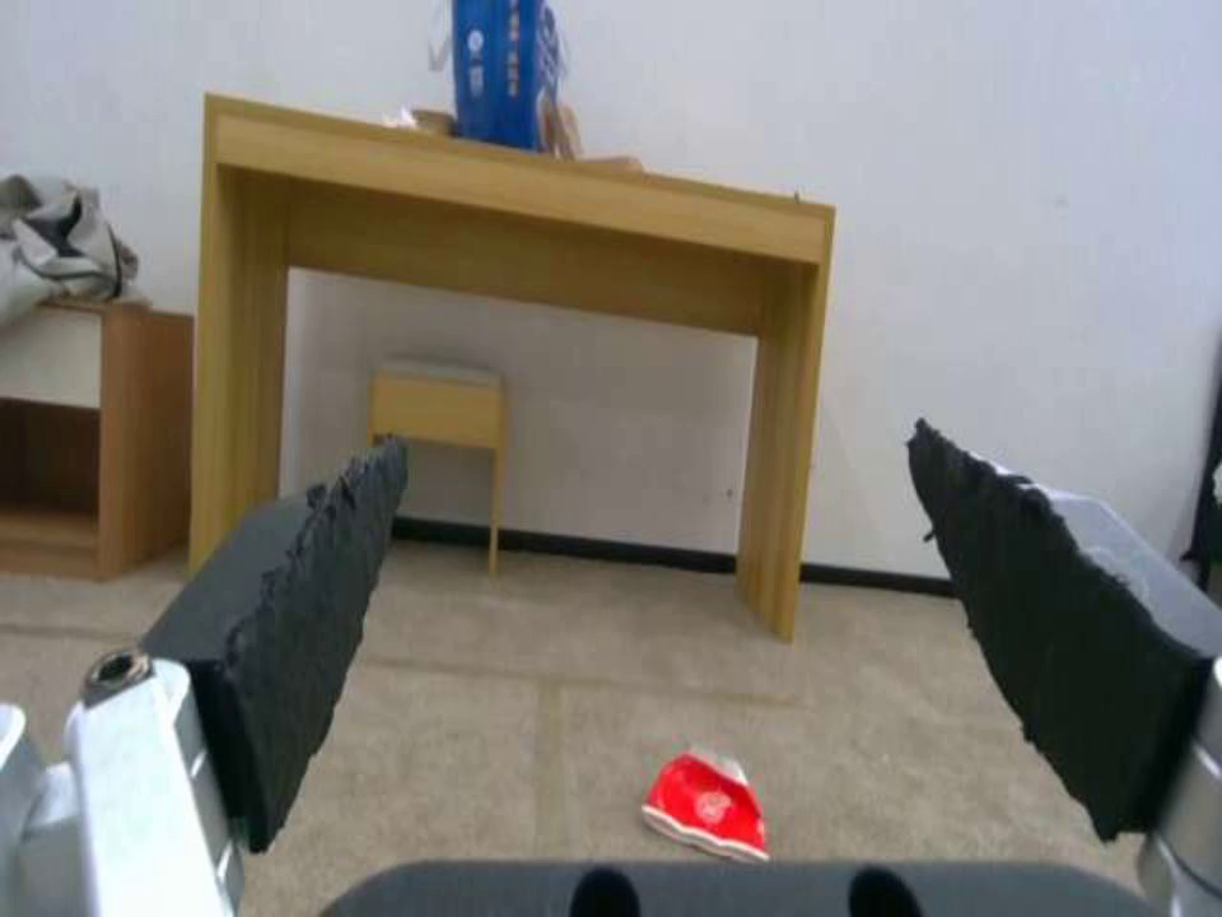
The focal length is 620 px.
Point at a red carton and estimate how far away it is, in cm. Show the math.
Location: (704, 806)
Opposite edges: (654, 784), (765, 821)
Apparent span = sqrt((765 - 654)^2 + (821 - 784)^2) = 117 px
Real span: about 14.9 cm
Distance = focal length * real span / apparent span = 620 * 14.9 / 117 = 79.0 cm
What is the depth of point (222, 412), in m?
1.365
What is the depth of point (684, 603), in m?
1.626
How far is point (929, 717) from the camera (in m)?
1.203
